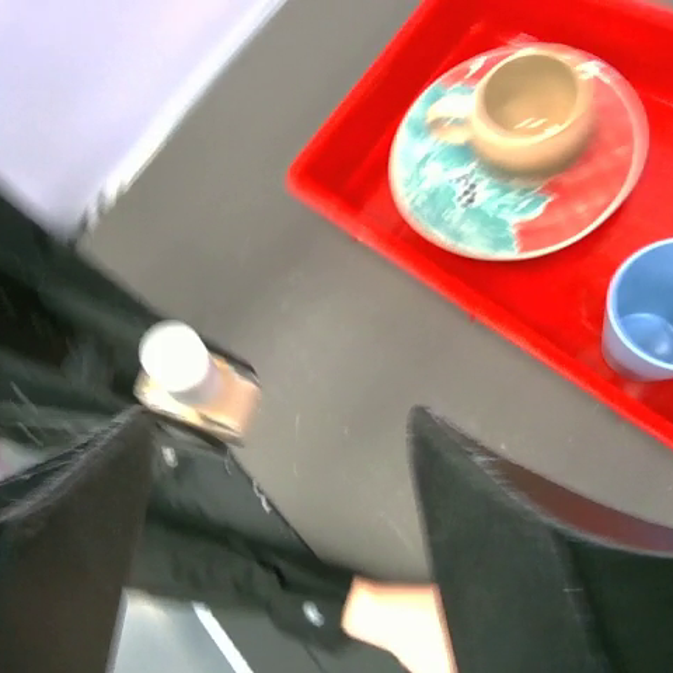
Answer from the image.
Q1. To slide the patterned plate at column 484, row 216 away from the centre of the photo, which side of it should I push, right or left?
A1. Left.

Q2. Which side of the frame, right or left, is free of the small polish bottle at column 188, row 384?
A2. Right.

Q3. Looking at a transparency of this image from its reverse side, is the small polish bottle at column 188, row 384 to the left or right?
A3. Right.

